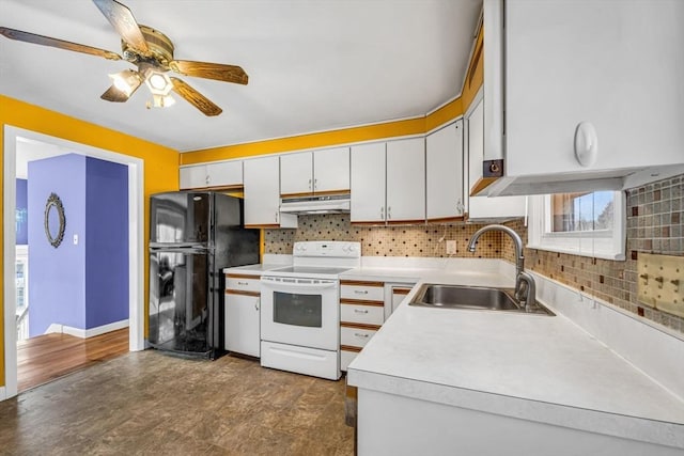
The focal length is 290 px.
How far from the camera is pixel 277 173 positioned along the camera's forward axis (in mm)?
3127

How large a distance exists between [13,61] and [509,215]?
3102 millimetres

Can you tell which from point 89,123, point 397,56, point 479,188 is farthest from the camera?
point 89,123

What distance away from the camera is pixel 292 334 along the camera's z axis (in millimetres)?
2613

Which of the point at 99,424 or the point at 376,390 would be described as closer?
the point at 376,390

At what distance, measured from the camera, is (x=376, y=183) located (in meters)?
2.75

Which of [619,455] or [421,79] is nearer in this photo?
[619,455]

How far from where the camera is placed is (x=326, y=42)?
1610 mm

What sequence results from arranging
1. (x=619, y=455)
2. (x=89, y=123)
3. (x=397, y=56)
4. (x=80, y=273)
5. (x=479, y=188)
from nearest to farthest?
1. (x=619, y=455)
2. (x=479, y=188)
3. (x=397, y=56)
4. (x=89, y=123)
5. (x=80, y=273)

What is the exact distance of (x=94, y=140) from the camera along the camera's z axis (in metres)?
2.79

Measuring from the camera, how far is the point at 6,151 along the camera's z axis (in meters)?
2.24

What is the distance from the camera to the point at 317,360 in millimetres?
2520

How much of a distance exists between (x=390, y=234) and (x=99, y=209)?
3.74m

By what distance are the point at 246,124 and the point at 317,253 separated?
1.47 m

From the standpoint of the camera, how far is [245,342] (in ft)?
9.39

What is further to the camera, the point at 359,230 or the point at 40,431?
the point at 359,230

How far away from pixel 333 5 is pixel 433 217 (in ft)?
5.51

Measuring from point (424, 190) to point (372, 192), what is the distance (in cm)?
48

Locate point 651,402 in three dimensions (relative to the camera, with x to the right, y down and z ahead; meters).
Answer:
(0.61, 0.34, 0.58)

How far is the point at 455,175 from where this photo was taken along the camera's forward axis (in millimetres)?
2324

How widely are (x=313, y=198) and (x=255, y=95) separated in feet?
3.56

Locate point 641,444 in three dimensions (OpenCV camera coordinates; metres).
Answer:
(0.56, 0.40, 0.55)

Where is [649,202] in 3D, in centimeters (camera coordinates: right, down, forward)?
(75, -6, 72)
